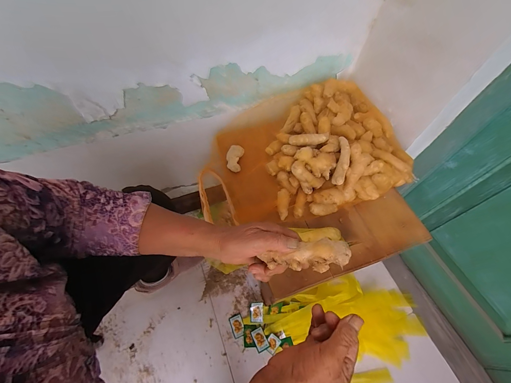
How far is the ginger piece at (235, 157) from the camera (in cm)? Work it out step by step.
Edge pixels: (237, 145), (231, 171)
True size ≈ 6.2 cm
Size in pixels = √((237 − 231)² + (171 − 145)²) = 27 px
Focal length ≈ 240 px
Distance = focal length × true size ÷ size in pixels = 240 × 6.2 ÷ 27 = 55.1 cm
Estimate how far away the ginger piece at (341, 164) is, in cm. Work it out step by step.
Edge pixels: (344, 137), (336, 185)
True size ≈ 9.8 cm
Size in pixels = √((344 − 336)² + (185 − 137)²) = 49 px
Distance = focal length × true size ÷ size in pixels = 240 × 9.8 ÷ 49 = 48.0 cm
